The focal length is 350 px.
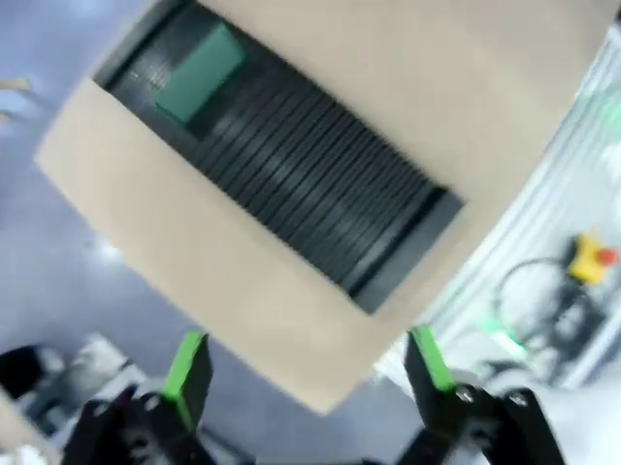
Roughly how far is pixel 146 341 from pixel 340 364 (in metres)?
1.277

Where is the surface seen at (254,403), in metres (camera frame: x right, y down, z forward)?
(-0.253, 0.758, 1.472)

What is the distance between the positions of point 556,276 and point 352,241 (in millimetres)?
479

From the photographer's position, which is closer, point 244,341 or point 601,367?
point 244,341

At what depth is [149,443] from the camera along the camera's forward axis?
0.083 metres

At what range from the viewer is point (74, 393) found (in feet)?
4.344

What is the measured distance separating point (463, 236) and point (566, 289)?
1.203ft

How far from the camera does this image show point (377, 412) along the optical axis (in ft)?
4.791

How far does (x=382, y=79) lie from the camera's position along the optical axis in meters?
0.419

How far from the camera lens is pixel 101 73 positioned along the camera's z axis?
37.4cm

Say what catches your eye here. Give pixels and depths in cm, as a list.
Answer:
- rack (310, 185): 40.8 cm
- PCB (199, 73): 35.5 cm

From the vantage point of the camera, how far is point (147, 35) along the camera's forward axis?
37.9cm

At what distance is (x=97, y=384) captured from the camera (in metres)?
1.346

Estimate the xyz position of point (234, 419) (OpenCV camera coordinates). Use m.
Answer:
(-0.359, 0.865, 1.488)

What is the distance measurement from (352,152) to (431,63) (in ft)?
0.582

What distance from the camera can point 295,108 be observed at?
1.321ft

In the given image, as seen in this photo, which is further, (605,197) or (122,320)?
(122,320)

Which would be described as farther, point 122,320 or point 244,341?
point 122,320
